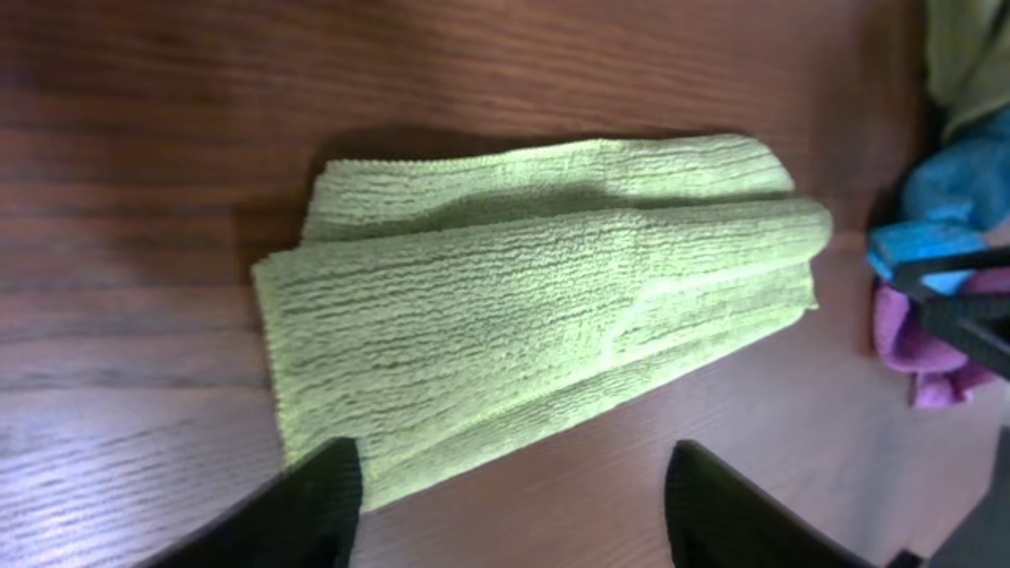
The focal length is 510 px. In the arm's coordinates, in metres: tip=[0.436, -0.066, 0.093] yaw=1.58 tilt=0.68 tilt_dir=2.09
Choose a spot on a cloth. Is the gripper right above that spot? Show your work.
Cloth: at (507, 286)
Going straight down, the gripper lands at: (360, 363)
Offset right in the image ≈ 0.053 m
Offset up in the image ≈ 0.021 m
Image right, in the arm's axes = (cos(yaw), sin(yaw)) = (cos(1.58), sin(1.58)) = (-0.009, 1.000)
Image up, in the arm's axes = (-sin(yaw), cos(yaw)) = (-1.000, -0.009)
Move = offset right × image right + offset up × image up = 0.053 × (-0.009, 1.000) + 0.021 × (-1.000, -0.009) = (-0.021, 0.053) m
Goal = tip + move = (0.436, -0.066) + (-0.021, 0.053) = (0.415, -0.013) m
Distance to move = √((-0.021)² + 0.053²) = 0.057 m
Lined up (within 0.02 m)? 0.057 ≥ 0.02, so no
